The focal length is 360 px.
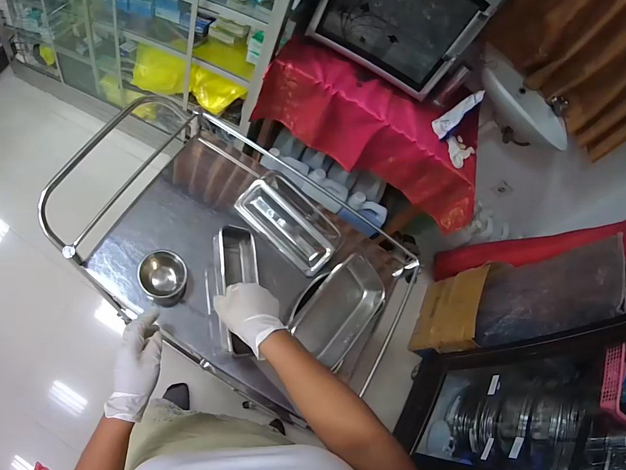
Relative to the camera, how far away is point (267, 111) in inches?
43.96

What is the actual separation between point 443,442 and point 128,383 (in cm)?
122.5

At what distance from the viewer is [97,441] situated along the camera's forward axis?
32.7 cm

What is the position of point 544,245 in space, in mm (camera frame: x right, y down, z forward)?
(1327, 46, 1721)

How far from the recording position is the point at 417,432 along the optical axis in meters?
1.191

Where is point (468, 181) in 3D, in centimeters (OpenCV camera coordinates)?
(48.3, -16.5, 102.6)

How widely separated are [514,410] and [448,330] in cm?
48.6

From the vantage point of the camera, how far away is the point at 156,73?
1.180 metres

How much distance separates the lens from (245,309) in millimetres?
480

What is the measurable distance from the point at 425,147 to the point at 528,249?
1.131m

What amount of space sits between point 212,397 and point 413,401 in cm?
83.8

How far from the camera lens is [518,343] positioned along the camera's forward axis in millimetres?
1166

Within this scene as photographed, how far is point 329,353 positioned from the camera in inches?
25.07

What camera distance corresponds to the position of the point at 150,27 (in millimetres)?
1157

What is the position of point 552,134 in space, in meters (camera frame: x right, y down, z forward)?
(0.850, -0.349, 1.011)

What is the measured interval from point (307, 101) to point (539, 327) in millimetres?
1152

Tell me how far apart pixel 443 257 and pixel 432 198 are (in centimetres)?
63.4

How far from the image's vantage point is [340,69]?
100.0 cm
